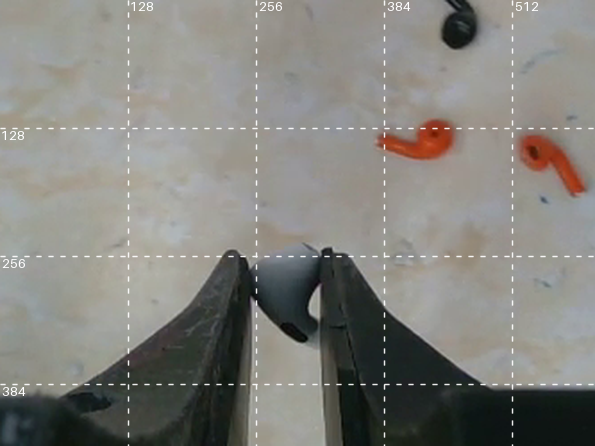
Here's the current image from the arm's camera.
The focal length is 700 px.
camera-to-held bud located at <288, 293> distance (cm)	14.2
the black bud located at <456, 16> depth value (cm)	28.6
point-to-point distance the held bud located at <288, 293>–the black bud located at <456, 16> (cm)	18.8
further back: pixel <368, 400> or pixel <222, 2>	pixel <222, 2>
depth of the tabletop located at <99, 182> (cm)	34.6
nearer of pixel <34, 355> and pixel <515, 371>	pixel <515, 371>
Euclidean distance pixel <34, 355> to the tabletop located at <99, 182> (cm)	9.3
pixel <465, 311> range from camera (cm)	29.5
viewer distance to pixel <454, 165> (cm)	29.6
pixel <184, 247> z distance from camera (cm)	33.2
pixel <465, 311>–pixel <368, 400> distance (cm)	22.9
